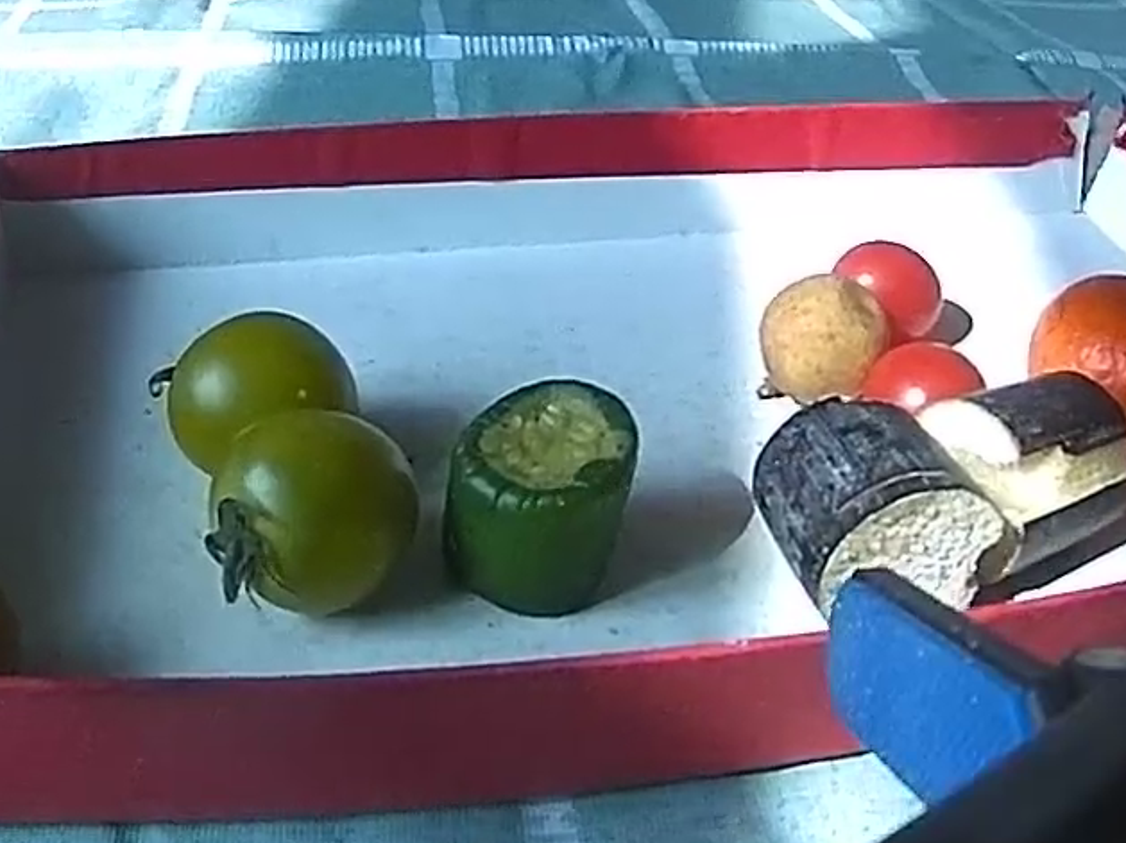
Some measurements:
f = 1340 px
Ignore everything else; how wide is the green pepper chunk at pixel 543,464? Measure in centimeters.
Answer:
3.0 cm
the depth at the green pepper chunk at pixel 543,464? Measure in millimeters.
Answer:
219 mm
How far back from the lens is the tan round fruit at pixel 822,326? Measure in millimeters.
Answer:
269 mm
